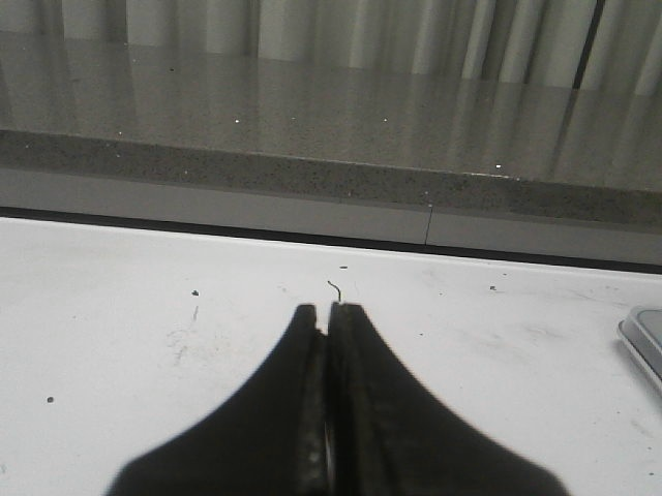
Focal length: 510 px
What's the range from the camera to the point at <142, 275>?
=> 18.2 in.
What's the range from the camera to the point at <155, 336>?
=> 15.3 in.
What's the range from the camera to the point at <330, 412>?
=> 3.8 in.
What's the range from the camera to the point at <482, 401>?
=> 14.1 in.
What's the range from the camera to the point at <411, 299>?
=> 18.3 in.
What's the range from the camera to the point at <173, 42>?
=> 43.9 in.
